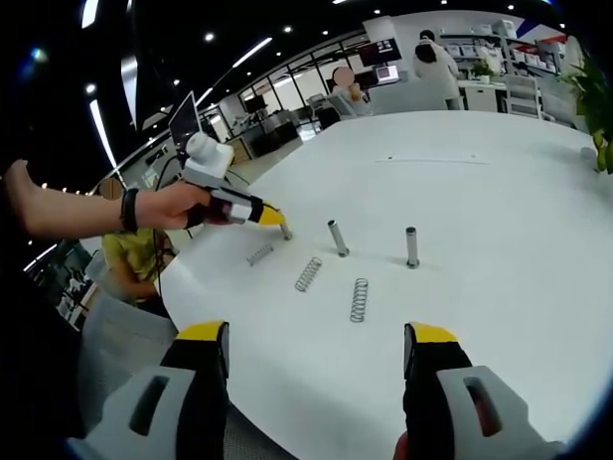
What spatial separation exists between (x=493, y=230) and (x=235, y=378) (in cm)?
39.6

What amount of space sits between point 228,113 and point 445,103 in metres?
5.946

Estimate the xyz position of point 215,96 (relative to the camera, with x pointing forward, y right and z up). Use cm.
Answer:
(478.2, -266.1, 385.1)

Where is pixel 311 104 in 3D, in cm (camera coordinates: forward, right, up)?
(479.6, 10.7, 326.2)

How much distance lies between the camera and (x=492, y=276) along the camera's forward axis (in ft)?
0.555

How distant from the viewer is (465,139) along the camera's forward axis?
438 millimetres

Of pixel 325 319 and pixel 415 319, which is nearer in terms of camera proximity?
pixel 415 319

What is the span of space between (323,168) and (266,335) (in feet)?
1.598

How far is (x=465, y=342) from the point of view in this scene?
0.138 m

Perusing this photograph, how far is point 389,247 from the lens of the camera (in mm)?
276

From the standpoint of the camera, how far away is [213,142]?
257 millimetres

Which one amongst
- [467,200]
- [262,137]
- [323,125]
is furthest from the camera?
[262,137]

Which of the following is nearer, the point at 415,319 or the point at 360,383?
the point at 360,383

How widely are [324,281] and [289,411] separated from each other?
0.174m

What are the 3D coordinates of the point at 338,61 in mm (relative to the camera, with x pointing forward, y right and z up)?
(4487, 847, 4783)

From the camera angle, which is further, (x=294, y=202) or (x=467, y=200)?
(x=294, y=202)

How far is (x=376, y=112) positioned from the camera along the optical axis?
1042 millimetres

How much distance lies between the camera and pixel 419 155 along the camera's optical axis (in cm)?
45.1

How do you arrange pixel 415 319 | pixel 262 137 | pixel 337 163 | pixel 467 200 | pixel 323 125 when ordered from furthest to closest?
pixel 262 137 > pixel 323 125 > pixel 337 163 > pixel 467 200 > pixel 415 319

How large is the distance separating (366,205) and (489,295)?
0.866ft

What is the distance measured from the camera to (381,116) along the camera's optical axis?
92.1 cm

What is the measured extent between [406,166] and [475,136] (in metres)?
0.307

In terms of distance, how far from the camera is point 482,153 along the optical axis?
1.169 feet
